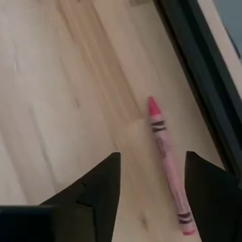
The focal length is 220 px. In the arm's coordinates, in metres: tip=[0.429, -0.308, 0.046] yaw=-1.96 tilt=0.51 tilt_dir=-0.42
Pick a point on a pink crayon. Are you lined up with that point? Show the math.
Pink crayon: pixel (166, 161)
Going straight down, the gripper lands at: (146, 158)
Offset right in the image ≈ 0.014 m
Offset up in the image ≈ -0.002 m
Image right, in the arm's axes = (cos(yaw), sin(yaw)) = (cos(-1.96), sin(-1.96)) = (-0.379, -0.925)
Image up, in the arm's axes = (-sin(yaw), cos(yaw)) = (0.925, -0.379)
Move = offset right × image right + offset up × image up = 0.014 × (-0.379, -0.925) + (-0.002) × (0.925, -0.379) = (-0.007, -0.012) m
Target = tip + move = (0.429, -0.308) + (-0.007, -0.012) = (0.422, -0.320) m
Length of the move = √((-0.007)² + (-0.012)²) = 0.014 m
Lined up (within 0.02 m)? 0.014 < 0.02, so yes
